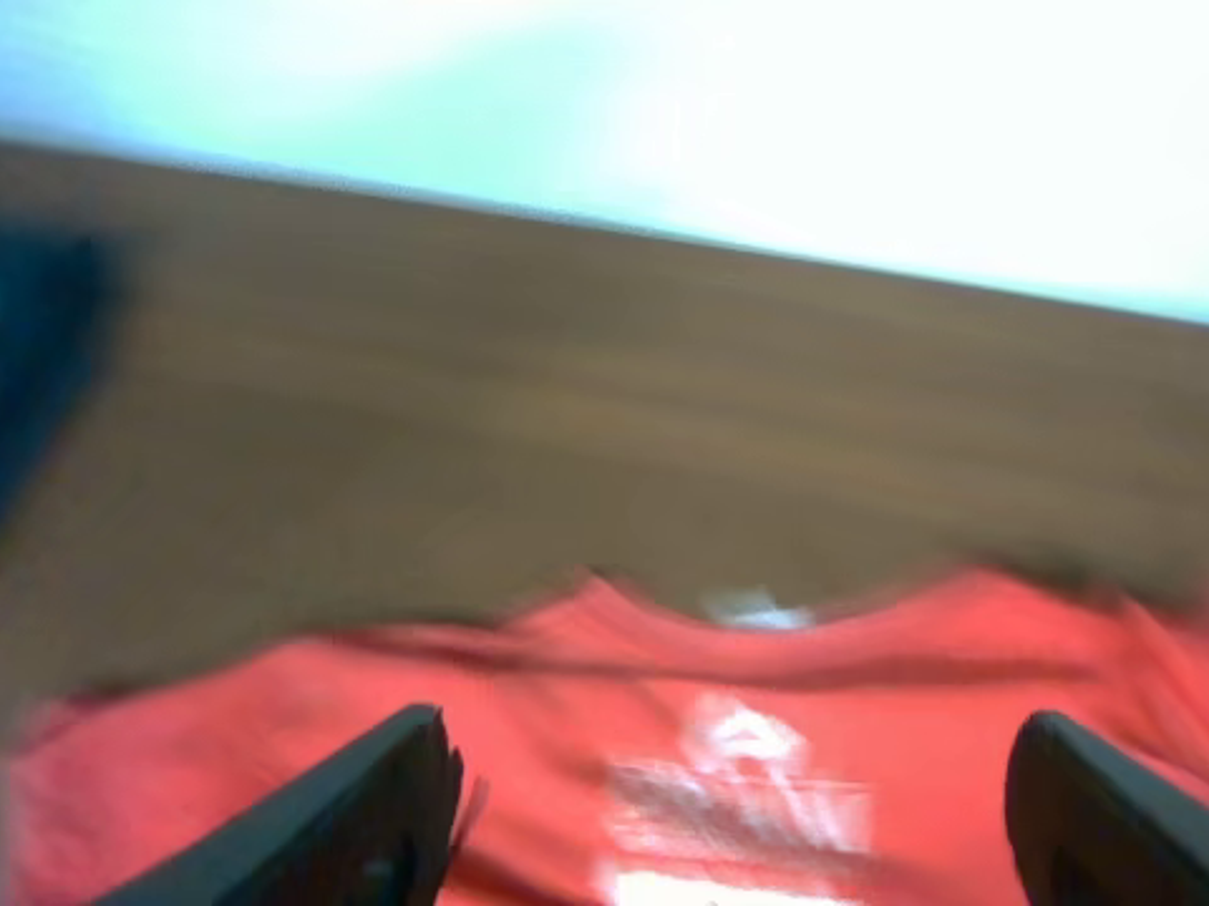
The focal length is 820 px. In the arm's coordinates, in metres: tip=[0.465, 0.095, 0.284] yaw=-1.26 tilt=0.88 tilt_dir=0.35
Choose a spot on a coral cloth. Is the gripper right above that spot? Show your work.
Coral cloth: pixel (716, 766)
Going straight down, the gripper lands at: (759, 818)
Gap right in the picture ≈ -0.019 m
Gap up in the picture ≈ 0.021 m
Picture right, in the arm's axes = (cos(yaw), sin(yaw)) = (cos(-1.26), sin(-1.26)) = (0.306, -0.952)
Picture up, in the arm's axes = (-sin(yaw), cos(yaw)) = (0.952, 0.306)
Move = gap right × picture right + gap up × picture up = -0.019 × (0.306, -0.952) + 0.021 × (0.952, 0.306) = (0.014, 0.025) m
Target = tip + move = (0.465, 0.095) + (0.014, 0.025) = (0.479, 0.120) m
Length of the move = √(0.014² + 0.025²) = 0.029 m
Lined up (within 0.02 m)? 0.029 ≥ 0.02, so no
